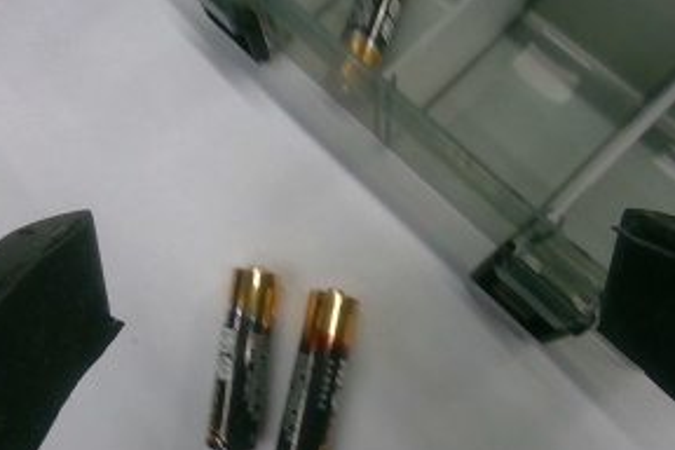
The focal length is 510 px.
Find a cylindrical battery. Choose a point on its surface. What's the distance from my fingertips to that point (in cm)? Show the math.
Where the fingertips would meet: pixel (355, 268), depth ~ 11.2 cm
Cylindrical battery: pixel (237, 394), depth ~ 13.5 cm
Forward = object depth - fingertip depth = 13.5 - 11.2 = 2.3 cm
Right of the fingertips ~ -2.9 cm
Down from the fingertips ~ 3.5 cm
Total distance = sqrt(forward**2 + right**2 + down**2) = sqrt(2.3**2 + (-2.9)**2 + 3.5**2) = 5.1 cm
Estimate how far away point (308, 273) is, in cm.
15.0
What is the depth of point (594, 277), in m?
0.10
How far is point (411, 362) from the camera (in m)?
0.14
